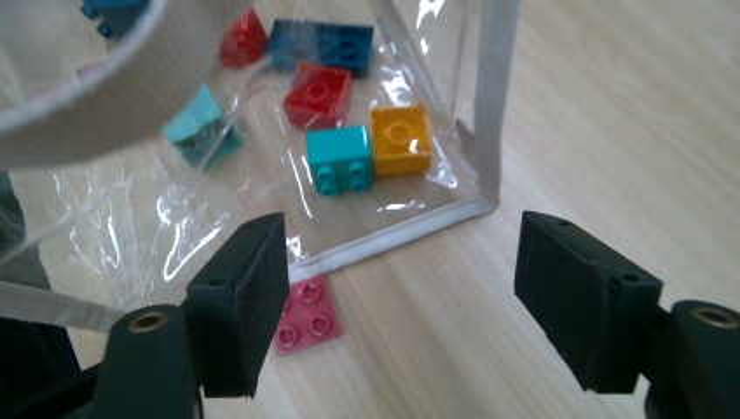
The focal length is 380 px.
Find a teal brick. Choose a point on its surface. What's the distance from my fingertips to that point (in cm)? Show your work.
Where the fingertips would meet: at (399, 231), depth ≈ 11.2 cm
Teal brick: at (337, 147), depth ≈ 18.9 cm
Ahead = object depth - fingertip depth = 18.9 - 11.2 = 7.7 cm
Right of the fingertips ≈ -2.5 cm
Down from the fingertips ≈ -3.7 cm
Straight-line distance = sqrt(ahead^2 + right^2 + down^2) = sqrt(7.7^2 + (-2.5)^2 + (-3.7)^2) = 8.9 cm
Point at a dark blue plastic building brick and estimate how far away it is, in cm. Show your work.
Pixel: (335, 46)
Edges: (267, 44), (370, 51)
Size in pixels = sqrt((370 - 267)^2 + (51 - 44)^2) = 103 px
Real size ≈ 6.6 cm
Distance = focal length * real size / size in pixels = 380 * 6.6 / 103 = 24.3 cm
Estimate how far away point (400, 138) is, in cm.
20.3
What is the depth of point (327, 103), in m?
0.219
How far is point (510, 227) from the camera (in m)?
0.208
